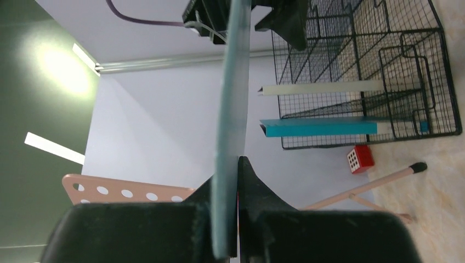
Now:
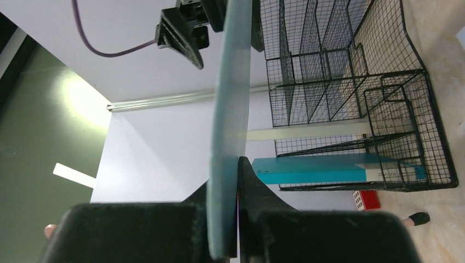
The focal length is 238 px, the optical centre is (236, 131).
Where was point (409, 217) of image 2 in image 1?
[410, 166]
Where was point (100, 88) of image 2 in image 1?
[88, 45]
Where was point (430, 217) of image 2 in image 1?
[427, 166]
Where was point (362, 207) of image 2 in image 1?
[357, 166]
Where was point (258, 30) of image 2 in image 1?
out of view
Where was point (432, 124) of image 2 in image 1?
[443, 79]
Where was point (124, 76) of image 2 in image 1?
[117, 32]
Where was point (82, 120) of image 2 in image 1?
[60, 84]
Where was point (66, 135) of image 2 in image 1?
[42, 100]
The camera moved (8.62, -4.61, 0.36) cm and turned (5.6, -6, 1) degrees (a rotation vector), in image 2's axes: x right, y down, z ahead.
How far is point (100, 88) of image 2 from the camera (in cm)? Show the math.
Same point in image 1: (88, 45)
Lens distortion: small
Without the rotation = (88, 45) rotated by (-5.6, 6, -1) degrees = (123, 77)
Disparity in x = 123 - 100 = 23 px
Pixels from centre = 123 - 236 = -113 px
Depth = (focal length * move right - pixels from centre * move ahead) / disparity = (238 * 8.62 - (-113) * 0.36) / 23 = (2051.56 - (-40.68)) / 23 = 2092.24 / 23 = 91.0 cm
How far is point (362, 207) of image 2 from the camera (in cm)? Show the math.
Same point in image 1: (357, 166)
Lens distortion: small
Without the rotation = (357, 166) rotated by (-5.6, 6, -1) degrees = (394, 191)
Disparity in x = 394 - 362 = 32 px
Pixels from centre = 394 - 236 = 158 px
Depth = (focal length * move right - pixels from centre * move ahead) / disparity = (238 * 8.62 - 158 * 0.36) / 32 = (2051.56 - 56.88) / 32 = 1994.68 / 32 = 62.3 cm
